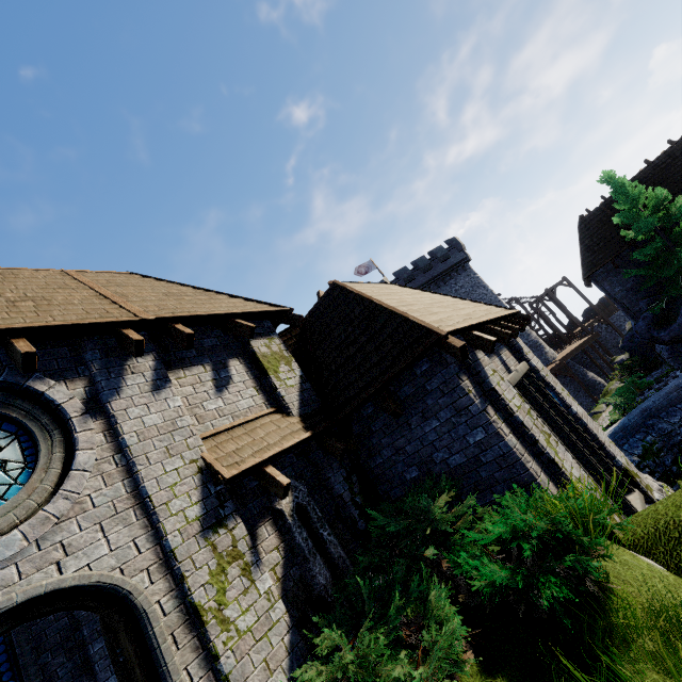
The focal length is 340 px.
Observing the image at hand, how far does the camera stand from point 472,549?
458 centimetres

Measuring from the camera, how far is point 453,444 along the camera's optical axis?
20.2 feet

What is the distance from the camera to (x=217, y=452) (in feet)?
17.8

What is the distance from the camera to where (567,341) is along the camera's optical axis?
39031 millimetres

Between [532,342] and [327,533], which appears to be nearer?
[327,533]

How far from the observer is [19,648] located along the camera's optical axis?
659 cm

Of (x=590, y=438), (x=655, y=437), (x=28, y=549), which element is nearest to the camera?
(x=28, y=549)

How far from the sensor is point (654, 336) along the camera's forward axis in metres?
17.7

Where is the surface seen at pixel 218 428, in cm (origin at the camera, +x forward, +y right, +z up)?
(591, -212, -152)

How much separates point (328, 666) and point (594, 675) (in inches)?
100

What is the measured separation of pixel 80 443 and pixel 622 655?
6.34m

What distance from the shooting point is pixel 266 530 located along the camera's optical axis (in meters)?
5.37

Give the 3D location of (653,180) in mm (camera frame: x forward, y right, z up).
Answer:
(19953, 18301, 9384)

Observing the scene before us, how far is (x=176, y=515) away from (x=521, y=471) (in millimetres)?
5233

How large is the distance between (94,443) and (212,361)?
253 centimetres

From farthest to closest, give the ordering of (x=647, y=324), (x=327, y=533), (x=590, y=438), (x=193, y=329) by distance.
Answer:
(x=647, y=324) → (x=590, y=438) → (x=193, y=329) → (x=327, y=533)

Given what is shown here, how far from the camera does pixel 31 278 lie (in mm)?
6727

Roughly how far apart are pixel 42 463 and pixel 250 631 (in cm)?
334

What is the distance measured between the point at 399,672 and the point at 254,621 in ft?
6.42

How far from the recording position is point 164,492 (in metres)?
4.63

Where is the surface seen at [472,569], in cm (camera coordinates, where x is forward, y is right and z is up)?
(406, 157, -272)

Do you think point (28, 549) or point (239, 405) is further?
point (239, 405)

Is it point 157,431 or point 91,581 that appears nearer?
point 91,581
